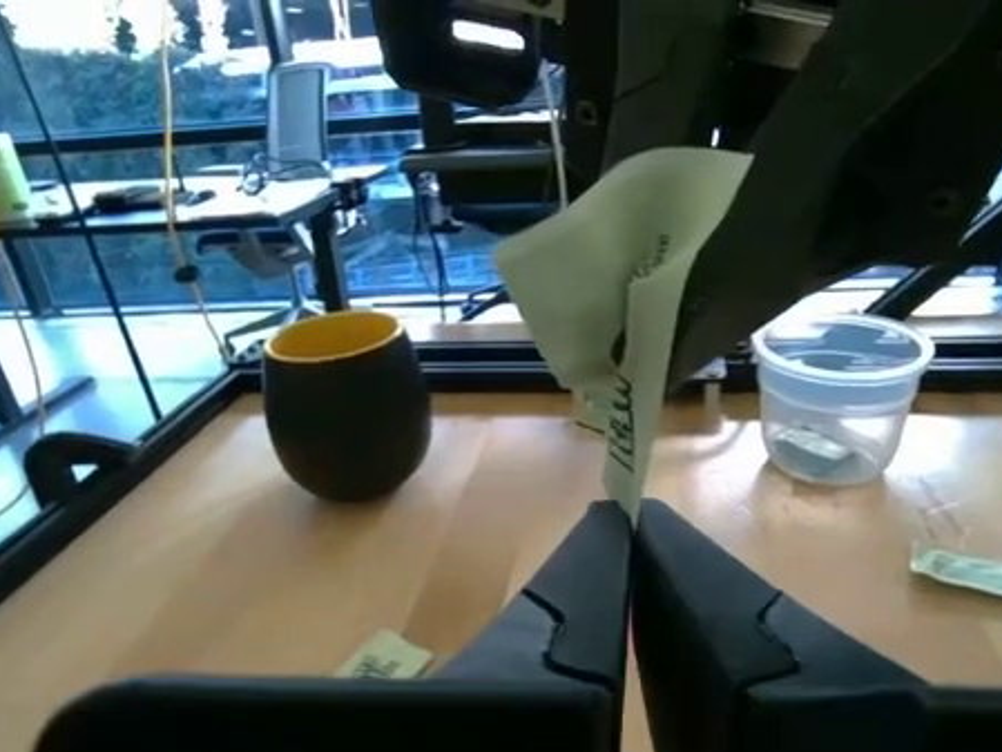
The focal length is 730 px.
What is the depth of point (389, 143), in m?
3.067
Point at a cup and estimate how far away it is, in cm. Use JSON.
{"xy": [347, 393], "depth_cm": 43.1}
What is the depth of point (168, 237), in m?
1.856
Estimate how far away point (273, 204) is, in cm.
188.4
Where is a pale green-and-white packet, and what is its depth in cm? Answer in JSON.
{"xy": [594, 266], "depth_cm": 9.0}
